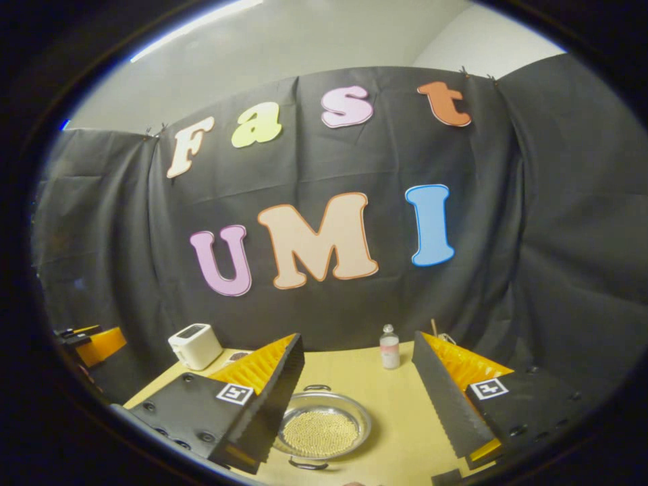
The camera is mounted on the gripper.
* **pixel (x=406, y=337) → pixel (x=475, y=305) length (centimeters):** 32.4
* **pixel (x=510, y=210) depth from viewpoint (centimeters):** 61.4
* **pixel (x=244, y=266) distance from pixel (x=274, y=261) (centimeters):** 12.8
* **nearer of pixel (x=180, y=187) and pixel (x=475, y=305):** pixel (x=475, y=305)
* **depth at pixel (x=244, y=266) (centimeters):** 78.1
